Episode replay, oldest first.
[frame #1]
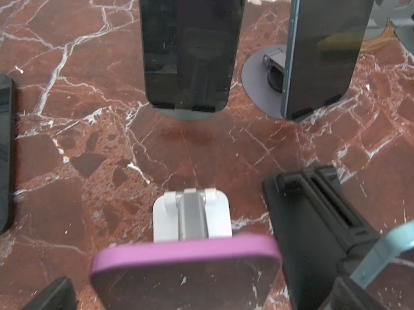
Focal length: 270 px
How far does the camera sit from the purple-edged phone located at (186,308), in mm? 121
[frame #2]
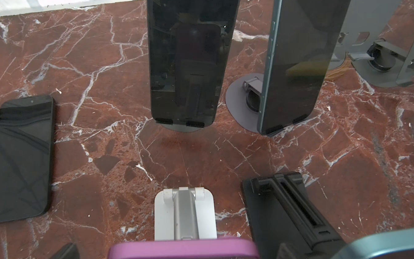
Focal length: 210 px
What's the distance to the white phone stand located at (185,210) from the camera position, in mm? 194
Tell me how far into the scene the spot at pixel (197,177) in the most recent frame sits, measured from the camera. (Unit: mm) 250
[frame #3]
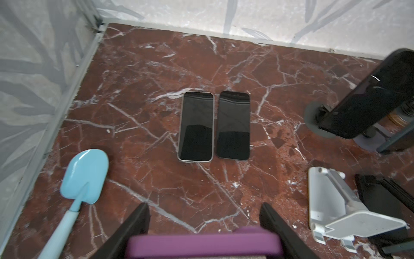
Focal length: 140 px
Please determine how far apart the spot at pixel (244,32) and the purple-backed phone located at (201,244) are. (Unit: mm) 497
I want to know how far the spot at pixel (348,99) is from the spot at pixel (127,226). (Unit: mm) 342
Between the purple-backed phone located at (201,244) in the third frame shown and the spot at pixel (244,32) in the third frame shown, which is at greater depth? spot at pixel (244,32) in the third frame shown
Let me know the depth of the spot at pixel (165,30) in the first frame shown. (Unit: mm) 189
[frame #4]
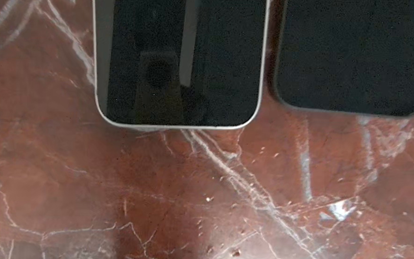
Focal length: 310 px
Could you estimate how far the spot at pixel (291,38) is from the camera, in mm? 142
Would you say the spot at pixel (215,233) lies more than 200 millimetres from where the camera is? no
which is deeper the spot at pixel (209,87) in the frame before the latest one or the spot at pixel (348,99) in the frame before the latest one spot at pixel (209,87) in the frame before the latest one
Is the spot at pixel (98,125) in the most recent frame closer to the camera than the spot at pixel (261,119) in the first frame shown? yes
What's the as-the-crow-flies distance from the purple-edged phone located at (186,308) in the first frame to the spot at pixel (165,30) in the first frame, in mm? 162
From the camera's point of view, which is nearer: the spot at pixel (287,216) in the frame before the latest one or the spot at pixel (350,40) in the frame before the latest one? spot at pixel (287,216) in the frame before the latest one
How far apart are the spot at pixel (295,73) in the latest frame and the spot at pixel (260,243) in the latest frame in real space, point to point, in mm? 78
